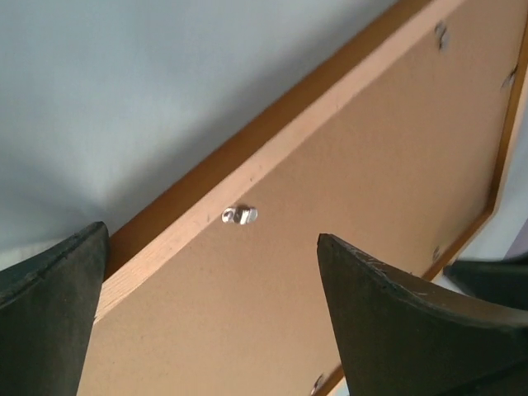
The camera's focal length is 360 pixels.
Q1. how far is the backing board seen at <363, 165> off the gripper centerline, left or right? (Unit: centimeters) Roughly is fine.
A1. 10 cm right

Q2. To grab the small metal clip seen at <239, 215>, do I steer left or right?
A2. right

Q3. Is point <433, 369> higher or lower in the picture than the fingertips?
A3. lower

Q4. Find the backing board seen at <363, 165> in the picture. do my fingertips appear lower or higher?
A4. lower

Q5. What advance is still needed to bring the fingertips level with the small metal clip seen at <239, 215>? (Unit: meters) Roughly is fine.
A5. 0.03 m

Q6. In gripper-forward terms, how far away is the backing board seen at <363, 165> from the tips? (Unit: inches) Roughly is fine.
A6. 3 in

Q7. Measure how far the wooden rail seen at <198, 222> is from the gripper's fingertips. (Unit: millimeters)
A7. 12 mm

